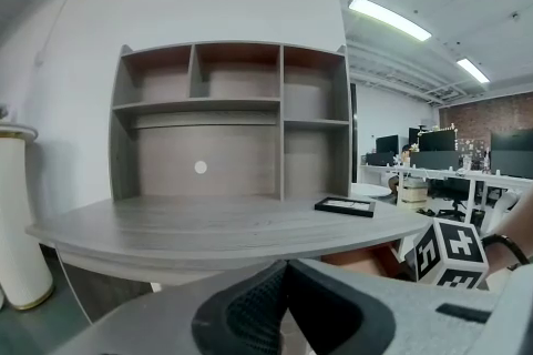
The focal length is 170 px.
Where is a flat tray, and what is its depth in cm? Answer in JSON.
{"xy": [345, 208], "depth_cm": 41.8}
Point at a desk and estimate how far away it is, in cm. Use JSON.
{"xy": [205, 223], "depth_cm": 34.6}
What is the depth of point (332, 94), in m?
0.68
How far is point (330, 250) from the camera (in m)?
0.25
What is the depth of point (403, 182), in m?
2.55
